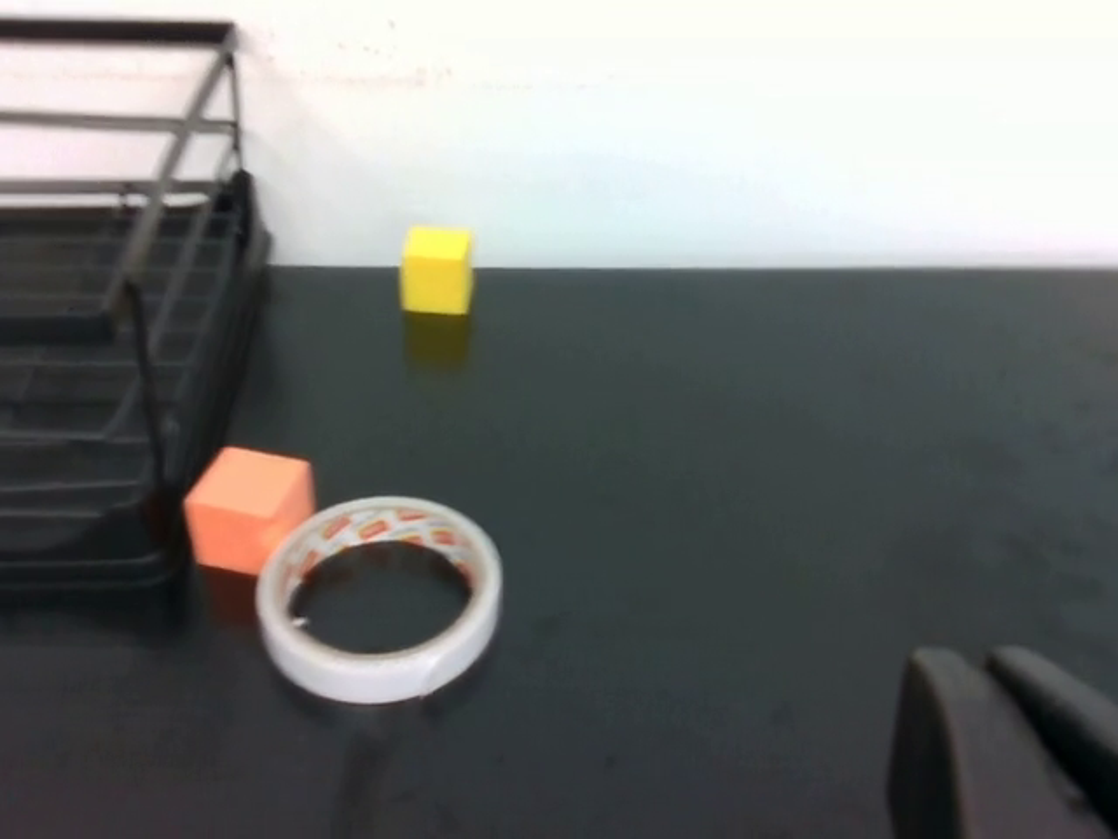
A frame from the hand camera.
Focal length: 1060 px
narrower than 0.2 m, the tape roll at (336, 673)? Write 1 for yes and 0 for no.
1

